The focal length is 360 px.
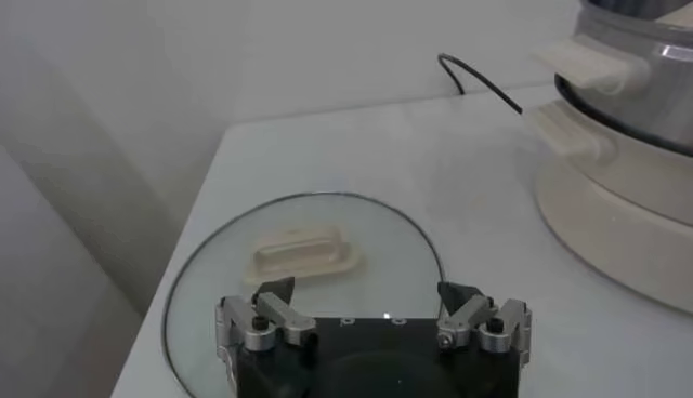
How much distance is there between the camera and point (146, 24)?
53.0 centimetres

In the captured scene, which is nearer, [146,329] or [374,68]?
[146,329]

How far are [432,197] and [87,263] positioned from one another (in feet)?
1.932

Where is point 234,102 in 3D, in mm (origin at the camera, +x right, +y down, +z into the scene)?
(-198, -171, 619)

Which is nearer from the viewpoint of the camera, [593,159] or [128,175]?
[593,159]

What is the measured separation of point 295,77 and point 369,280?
40.6cm

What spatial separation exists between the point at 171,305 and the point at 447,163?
37.2 centimetres

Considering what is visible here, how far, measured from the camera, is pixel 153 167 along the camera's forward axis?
66.6 cm

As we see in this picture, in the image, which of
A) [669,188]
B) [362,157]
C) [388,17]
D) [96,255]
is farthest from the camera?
[96,255]

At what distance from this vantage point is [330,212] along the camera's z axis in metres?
0.428

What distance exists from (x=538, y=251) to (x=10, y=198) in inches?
26.29

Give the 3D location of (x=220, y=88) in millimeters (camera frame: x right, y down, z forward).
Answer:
(-217, -190, 601)

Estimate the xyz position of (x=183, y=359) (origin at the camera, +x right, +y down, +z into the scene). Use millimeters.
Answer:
(-140, 135, 300)

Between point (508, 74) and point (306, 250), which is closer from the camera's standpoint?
point (306, 250)

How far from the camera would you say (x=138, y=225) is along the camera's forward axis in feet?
2.424

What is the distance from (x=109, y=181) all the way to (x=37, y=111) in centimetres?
15.4

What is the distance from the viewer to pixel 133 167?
0.660 metres

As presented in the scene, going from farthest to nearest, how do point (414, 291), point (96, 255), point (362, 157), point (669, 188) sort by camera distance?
point (96, 255), point (362, 157), point (414, 291), point (669, 188)

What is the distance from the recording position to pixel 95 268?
0.625 metres

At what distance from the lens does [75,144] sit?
0.618 metres

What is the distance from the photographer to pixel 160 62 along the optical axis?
564mm

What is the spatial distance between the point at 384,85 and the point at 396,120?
0.266ft

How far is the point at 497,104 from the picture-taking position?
612mm
